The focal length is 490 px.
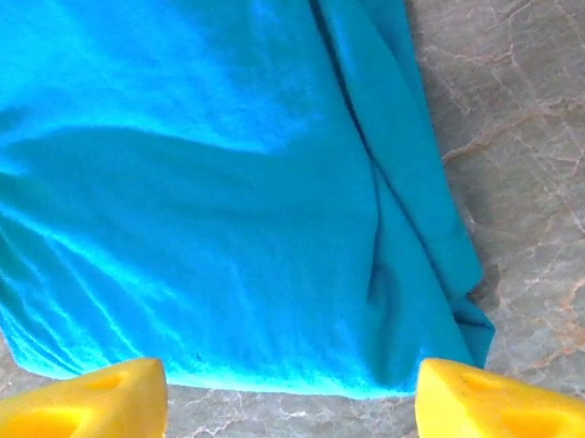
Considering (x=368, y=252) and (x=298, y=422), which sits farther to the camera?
(x=298, y=422)

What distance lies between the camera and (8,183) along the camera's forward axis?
0.210 meters

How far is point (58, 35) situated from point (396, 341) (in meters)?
0.143

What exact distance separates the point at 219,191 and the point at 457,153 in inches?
3.06

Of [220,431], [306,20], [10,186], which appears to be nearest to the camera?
[306,20]

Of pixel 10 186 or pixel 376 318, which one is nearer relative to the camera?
pixel 376 318

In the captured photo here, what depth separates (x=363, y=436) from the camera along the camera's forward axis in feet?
0.696

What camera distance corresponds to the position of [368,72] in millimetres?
138

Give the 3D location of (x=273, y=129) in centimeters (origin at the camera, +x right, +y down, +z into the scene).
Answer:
(-0.6, -2.7, 14.8)

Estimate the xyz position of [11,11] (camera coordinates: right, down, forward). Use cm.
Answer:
(-9.0, -6.7, 15.2)

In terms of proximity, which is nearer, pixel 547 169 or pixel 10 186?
pixel 547 169

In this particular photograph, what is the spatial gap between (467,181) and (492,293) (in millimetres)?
40

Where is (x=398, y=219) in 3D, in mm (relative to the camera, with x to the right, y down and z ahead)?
(32, 0, 146)

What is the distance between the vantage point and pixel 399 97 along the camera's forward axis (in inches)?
5.51

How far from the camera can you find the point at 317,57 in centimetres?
13.7

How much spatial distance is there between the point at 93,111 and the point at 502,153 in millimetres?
139

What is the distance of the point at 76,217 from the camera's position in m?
0.192

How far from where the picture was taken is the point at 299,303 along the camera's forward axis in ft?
0.503

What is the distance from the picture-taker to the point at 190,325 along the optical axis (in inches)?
6.83

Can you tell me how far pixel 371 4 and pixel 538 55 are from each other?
0.159 feet

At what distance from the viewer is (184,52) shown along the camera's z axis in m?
0.143

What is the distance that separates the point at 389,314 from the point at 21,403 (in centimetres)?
10.0

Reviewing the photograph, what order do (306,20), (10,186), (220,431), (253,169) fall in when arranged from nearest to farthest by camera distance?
1. (306,20)
2. (253,169)
3. (10,186)
4. (220,431)
